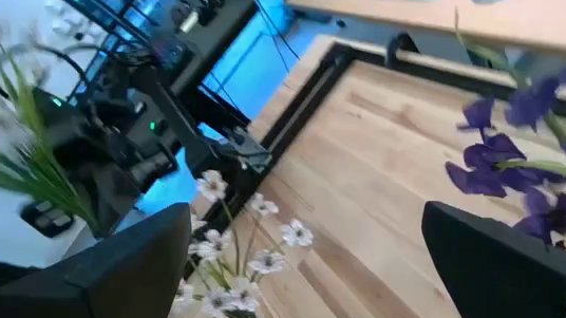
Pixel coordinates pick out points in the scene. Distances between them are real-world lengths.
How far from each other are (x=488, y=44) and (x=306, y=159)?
0.386m

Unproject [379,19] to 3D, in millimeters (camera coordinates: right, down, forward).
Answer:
(223, -322, 792)

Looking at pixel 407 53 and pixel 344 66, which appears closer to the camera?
pixel 407 53

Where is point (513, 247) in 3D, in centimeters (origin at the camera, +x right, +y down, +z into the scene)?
(5.0, 1.9, 7.4)

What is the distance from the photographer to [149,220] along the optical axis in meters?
0.091

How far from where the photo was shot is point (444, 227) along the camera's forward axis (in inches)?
3.78

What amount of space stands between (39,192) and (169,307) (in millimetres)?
377

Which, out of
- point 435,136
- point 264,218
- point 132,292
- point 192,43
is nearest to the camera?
point 132,292

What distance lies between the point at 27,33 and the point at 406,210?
2.897 metres

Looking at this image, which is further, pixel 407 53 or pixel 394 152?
pixel 407 53

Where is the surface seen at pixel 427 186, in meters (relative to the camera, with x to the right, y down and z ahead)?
(0.220, 0.042, 0.525)

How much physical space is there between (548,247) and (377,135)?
57.2 cm

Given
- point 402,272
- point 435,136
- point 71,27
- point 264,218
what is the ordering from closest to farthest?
1. point 402,272
2. point 435,136
3. point 264,218
4. point 71,27

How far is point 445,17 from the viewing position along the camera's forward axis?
664 millimetres

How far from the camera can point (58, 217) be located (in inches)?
15.96

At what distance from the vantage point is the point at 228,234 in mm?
766

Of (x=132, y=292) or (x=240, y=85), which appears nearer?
(x=132, y=292)

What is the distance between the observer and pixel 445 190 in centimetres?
50.4

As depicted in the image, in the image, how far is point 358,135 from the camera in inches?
25.96

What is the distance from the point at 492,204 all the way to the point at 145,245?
49.1 centimetres

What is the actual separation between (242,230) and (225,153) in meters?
0.172

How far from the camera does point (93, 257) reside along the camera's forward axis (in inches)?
2.73

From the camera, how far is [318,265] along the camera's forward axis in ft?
1.910
